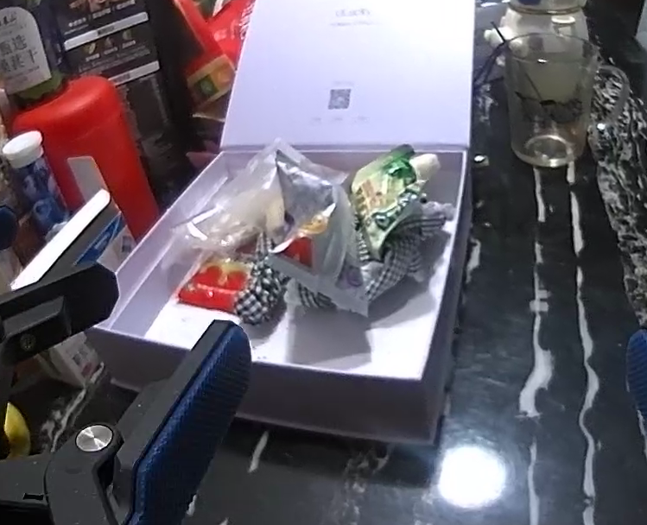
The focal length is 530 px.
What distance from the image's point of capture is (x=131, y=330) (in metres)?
0.370

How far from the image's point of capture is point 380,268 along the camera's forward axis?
13.41 inches

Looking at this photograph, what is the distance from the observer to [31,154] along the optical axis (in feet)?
1.144

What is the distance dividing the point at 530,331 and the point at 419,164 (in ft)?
0.465

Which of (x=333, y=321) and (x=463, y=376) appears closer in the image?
(x=463, y=376)

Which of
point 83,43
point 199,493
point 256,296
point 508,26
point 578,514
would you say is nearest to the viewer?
point 578,514

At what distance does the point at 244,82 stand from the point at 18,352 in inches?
15.87

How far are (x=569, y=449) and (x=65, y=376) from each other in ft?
1.092

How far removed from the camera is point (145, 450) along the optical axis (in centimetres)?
8.5

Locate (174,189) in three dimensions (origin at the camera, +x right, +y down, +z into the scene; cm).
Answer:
(-16.0, -7.2, 54.7)

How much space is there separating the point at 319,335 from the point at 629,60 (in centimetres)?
61.6

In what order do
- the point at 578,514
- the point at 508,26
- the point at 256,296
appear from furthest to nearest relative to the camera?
the point at 508,26, the point at 256,296, the point at 578,514

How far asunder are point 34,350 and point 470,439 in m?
0.224

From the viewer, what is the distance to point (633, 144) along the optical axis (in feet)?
1.519

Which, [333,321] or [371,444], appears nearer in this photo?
[371,444]

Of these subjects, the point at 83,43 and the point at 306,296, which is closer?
the point at 306,296

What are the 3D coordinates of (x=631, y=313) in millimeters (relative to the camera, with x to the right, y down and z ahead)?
(198, 39, 308)

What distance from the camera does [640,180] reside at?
414 millimetres

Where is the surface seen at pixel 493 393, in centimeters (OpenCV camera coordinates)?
(9.5, 7.8, 29.2)

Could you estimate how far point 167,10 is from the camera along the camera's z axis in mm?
456

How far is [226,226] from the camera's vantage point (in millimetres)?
396

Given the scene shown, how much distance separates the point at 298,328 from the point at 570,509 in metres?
0.208

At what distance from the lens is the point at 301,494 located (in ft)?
0.886
